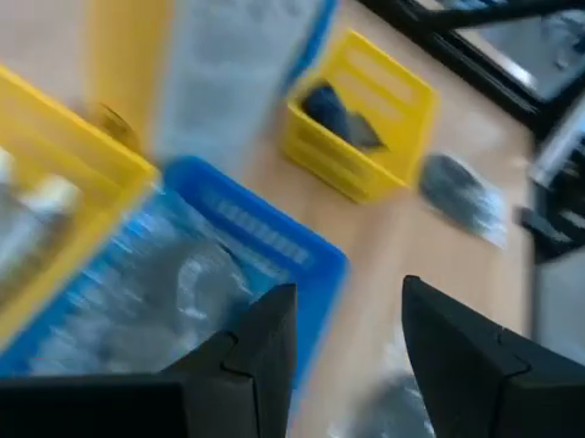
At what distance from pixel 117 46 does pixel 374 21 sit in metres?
0.440

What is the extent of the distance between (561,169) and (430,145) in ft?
0.932

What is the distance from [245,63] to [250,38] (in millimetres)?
14

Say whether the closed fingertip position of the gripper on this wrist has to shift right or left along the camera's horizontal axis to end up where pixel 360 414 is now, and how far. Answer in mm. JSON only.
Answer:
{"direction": "right", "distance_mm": 29}

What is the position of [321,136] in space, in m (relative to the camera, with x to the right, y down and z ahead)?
(0.022, -0.061, 0.293)

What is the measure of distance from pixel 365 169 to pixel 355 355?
137mm

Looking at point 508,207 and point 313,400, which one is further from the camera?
point 508,207

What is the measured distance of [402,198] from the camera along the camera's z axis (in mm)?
375

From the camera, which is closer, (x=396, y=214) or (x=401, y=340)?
(x=401, y=340)

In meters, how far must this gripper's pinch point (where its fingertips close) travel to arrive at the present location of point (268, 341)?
0.043

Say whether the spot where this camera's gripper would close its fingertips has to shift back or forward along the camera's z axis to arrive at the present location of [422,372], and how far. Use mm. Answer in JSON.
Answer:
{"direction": "back", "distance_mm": 20}

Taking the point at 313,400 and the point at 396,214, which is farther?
the point at 396,214

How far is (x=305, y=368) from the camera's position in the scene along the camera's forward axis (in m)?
0.194

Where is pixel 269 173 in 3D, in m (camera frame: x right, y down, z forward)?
(-0.018, -0.037, 0.324)

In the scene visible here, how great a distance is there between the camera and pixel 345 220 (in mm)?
331

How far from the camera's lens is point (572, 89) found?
0.504m

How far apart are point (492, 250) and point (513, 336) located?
0.363 metres

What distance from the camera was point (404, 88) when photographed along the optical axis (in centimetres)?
38.9

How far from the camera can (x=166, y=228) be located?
8.54 inches

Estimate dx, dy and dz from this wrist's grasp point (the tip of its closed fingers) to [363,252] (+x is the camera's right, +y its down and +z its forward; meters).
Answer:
(0.044, 0.007, 0.213)

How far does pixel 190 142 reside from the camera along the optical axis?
0.216 m

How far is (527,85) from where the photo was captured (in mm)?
568

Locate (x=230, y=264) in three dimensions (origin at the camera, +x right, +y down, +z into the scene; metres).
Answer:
(-0.036, 0.027, 0.237)

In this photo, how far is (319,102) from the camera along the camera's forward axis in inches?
11.34

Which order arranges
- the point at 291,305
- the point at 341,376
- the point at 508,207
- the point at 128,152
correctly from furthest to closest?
1. the point at 508,207
2. the point at 341,376
3. the point at 128,152
4. the point at 291,305

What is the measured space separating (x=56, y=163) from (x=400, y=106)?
310mm

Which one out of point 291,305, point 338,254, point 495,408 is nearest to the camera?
point 495,408
